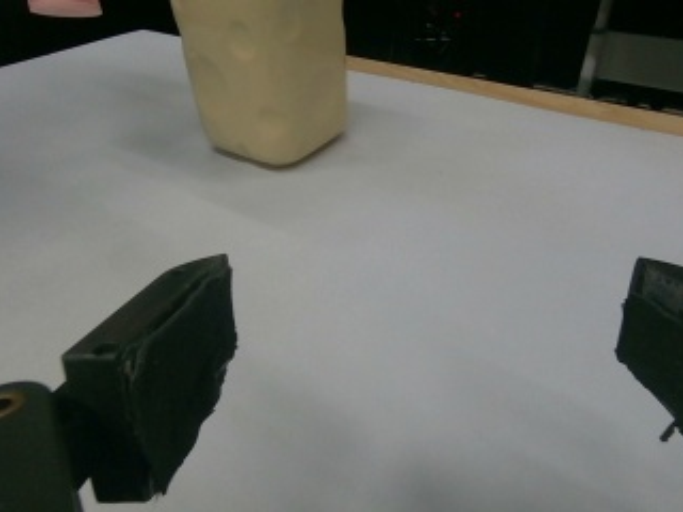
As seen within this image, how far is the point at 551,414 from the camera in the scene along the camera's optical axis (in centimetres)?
16.2

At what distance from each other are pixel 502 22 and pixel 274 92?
163.9 centimetres

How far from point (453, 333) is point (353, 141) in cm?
18.9

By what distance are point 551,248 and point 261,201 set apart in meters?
0.167

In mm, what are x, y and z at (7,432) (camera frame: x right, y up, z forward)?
(-38, -20, 56)

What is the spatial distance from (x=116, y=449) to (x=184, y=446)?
0.040 feet

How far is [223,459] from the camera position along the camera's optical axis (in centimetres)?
16.0

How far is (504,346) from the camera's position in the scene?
0.186 m

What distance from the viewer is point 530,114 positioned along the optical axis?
0.365 metres

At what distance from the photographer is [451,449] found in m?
0.156

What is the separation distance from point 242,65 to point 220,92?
0.030 m

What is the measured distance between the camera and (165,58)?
0.513m

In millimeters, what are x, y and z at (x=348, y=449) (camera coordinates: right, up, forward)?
(3, -66, 159)

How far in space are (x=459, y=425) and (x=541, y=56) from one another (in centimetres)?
164.0

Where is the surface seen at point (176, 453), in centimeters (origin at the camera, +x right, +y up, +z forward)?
(-2.5, -3.0, 7.2)

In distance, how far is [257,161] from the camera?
0.311 metres

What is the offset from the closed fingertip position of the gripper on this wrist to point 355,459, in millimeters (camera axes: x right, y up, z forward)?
(-13, -62, 44)

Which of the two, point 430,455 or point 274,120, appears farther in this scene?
point 274,120

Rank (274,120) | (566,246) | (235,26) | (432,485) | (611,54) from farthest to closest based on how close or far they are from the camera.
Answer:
(611,54), (274,120), (235,26), (566,246), (432,485)

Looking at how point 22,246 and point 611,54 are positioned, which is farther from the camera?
point 611,54

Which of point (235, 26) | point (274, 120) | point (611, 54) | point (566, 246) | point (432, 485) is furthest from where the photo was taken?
point (611, 54)

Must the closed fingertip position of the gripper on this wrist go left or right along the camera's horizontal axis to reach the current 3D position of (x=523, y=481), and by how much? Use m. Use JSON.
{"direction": "right", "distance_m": 0.041}

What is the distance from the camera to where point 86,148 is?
0.353 metres

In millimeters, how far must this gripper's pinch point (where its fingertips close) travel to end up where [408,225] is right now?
147

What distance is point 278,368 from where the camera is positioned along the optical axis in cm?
18.7

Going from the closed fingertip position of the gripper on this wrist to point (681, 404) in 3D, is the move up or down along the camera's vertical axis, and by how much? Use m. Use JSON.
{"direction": "down", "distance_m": 0.018}

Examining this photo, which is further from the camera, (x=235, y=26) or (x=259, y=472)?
(x=235, y=26)
